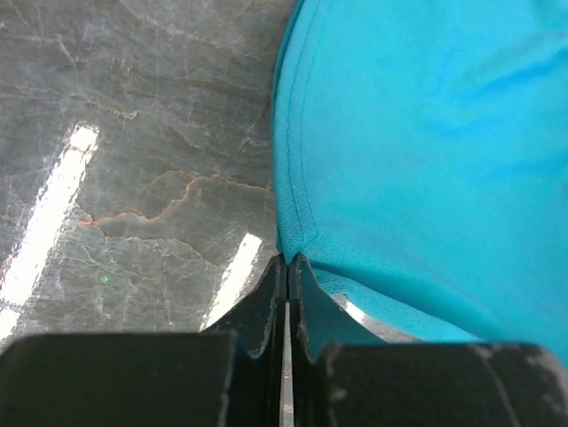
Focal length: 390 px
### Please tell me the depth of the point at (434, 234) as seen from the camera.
30.7 centimeters

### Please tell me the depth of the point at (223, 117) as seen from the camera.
24.7 centimeters

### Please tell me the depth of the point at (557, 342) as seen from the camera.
36.0 centimeters

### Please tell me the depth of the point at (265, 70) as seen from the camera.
25.3 centimeters

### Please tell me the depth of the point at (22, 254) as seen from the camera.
21.9 centimeters

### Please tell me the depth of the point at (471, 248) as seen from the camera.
32.2 centimeters

